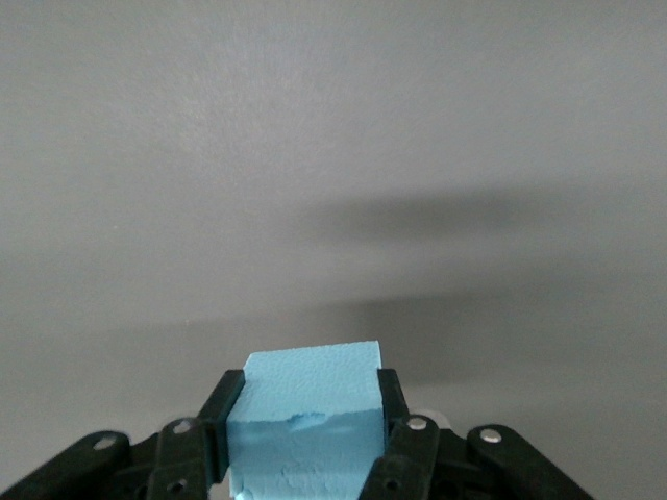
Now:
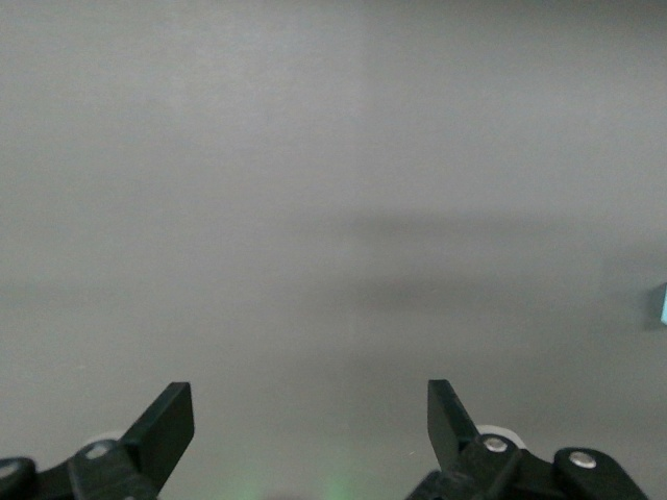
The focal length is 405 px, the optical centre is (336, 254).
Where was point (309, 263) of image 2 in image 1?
[440, 379]
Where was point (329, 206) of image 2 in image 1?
[472, 283]
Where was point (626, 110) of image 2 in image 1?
out of view
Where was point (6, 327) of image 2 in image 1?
out of view
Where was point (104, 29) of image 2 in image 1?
[55, 30]
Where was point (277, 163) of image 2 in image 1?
[375, 219]
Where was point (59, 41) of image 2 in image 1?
out of view
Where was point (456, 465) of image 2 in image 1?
on the gripper
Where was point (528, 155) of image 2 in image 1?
out of view
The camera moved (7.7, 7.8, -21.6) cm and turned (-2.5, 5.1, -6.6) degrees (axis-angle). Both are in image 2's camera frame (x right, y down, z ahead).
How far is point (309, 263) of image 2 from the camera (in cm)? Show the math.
Match in image 1: (440, 379)
Lens distortion: small
With the camera's turn undone = (440, 379) rotated by (2.5, -5.1, 6.6) degrees = (388, 367)
Shift in y = 367 - 263 = 104 px
Pixels from centre = 367 - 254 = 113 px
Depth = (focal length × move down - pixels from centre × move ahead) / shift = (405 × 7.8 - 113 × (-21.6)) / 104 = (3159 - (-2440.8)) / 104 = 5599.8 / 104 = 53.8 cm
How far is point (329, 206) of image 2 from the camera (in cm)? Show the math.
Match in image 1: (472, 283)
Lens distortion: small
With the camera's turn undone = (472, 283) rotated by (2.5, -5.1, 6.6) degrees = (430, 278)
Shift in x = 430 - 329 = 101 px
Pixels from centre = 430 - 336 = 94 px
Depth = (focal length × move right - pixels from centre × move ahead) / shift = (405 × 7.7 - 94 × (-21.6)) / 101 = (3118.5 - (-2030.4)) / 101 = 5148.9 / 101 = 51.0 cm
